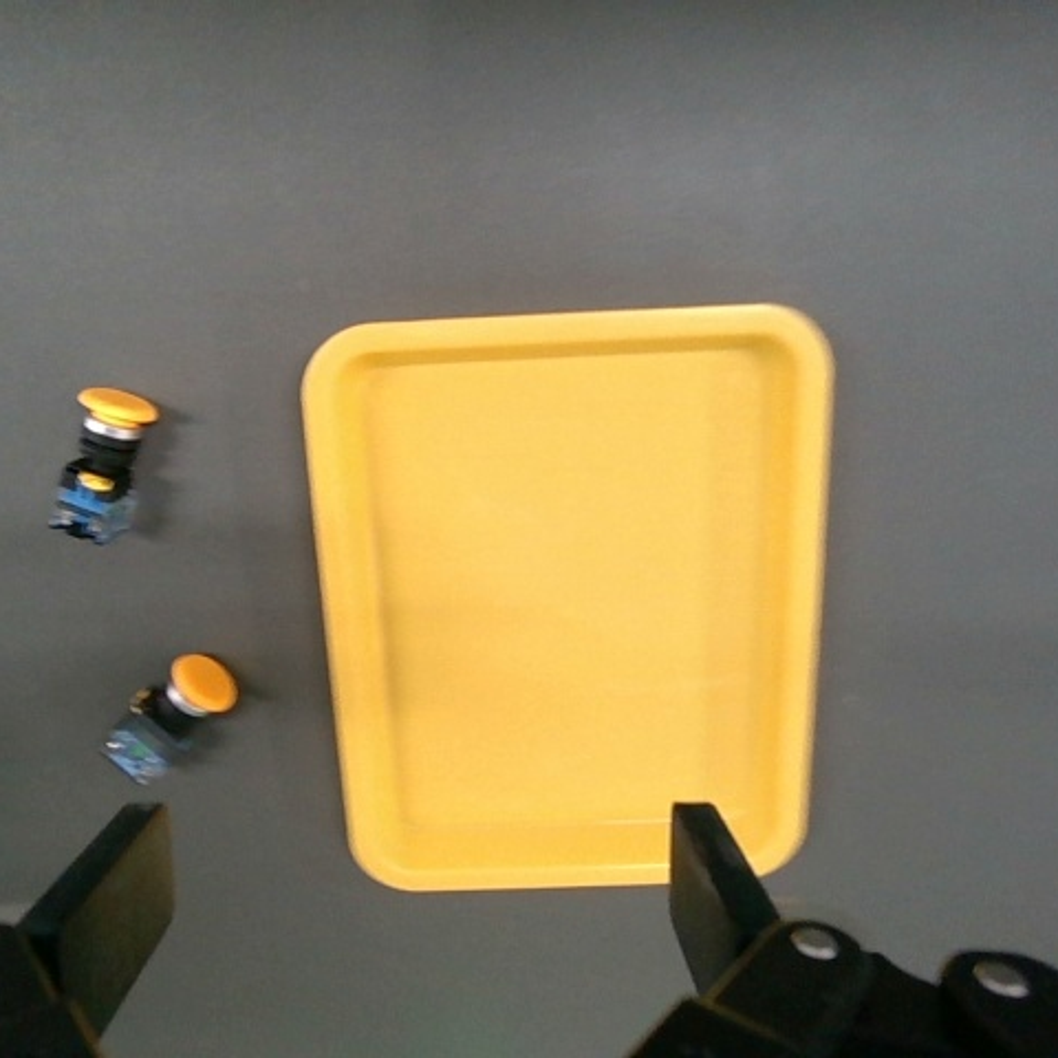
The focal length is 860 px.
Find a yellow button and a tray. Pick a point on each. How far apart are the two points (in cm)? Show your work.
Yellow button: at (201, 682), depth: about 49.0 cm
Tray: at (569, 508), depth: about 47.4 cm
Gap across the image: about 23.2 cm
Depth gap = 49.0 - 47.4 = 1.6 cm
Total distance = sqrt(gap across the image^2 + depth gap^2) = sqrt(23.2^2 + 1.6^2) = 23.3 cm
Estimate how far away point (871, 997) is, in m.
0.10
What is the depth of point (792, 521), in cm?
44.8
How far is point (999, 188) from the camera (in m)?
0.42
